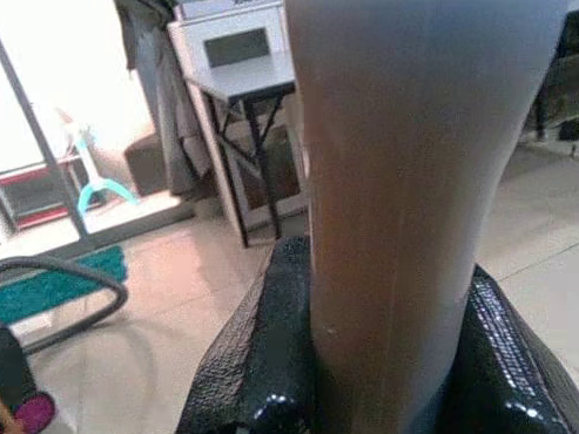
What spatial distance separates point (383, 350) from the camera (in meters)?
0.061

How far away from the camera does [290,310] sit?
2.54 inches

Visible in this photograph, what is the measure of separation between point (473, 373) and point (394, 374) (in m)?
0.011

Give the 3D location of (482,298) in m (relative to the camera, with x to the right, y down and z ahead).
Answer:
(0.025, 0.011, 0.061)

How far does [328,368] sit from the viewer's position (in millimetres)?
64

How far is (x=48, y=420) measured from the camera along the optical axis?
1.183 meters

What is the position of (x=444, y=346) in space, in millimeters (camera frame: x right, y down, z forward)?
(20, 17, 60)

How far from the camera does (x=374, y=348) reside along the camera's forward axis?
2.42 inches

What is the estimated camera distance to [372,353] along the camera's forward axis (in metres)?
0.062

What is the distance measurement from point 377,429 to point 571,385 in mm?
30

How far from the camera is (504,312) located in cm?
6.0

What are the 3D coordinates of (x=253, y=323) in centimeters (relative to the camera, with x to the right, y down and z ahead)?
(-0.5, 1.4, 6.3)

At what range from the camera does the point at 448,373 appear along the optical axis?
0.061m

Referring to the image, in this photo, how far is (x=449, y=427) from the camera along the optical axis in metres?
0.059

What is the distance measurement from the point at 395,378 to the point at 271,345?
0.017 m
